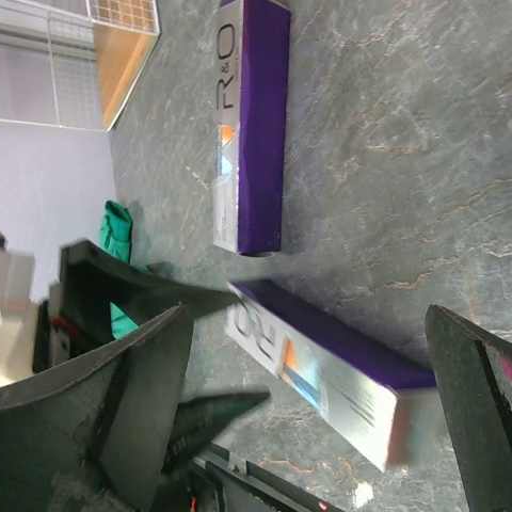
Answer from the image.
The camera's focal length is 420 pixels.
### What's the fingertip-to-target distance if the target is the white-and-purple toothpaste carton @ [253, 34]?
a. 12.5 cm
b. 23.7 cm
b.

